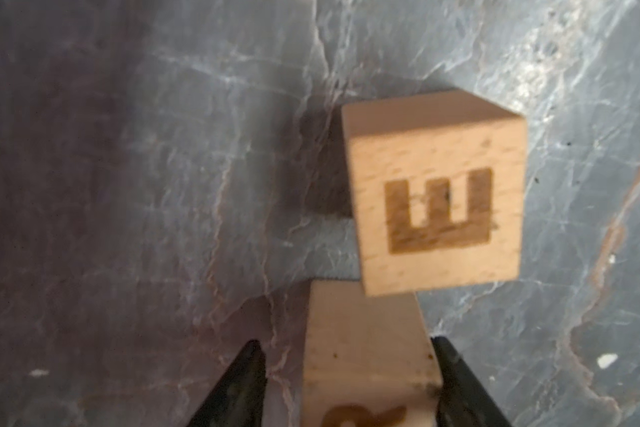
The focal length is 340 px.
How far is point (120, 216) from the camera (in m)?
0.090
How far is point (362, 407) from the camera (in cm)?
7.3
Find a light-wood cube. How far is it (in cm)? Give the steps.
Position in the image: (372, 374)
Edges: (303, 373), (441, 380)
Size in pixels = √((441 - 303)² + (380 - 373)²) = 138 px
True size ≈ 3.0 cm
Depth = focal length · true size / size in pixels = 340 · 3.0 / 138 = 7.4 cm
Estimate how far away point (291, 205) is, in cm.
9.1
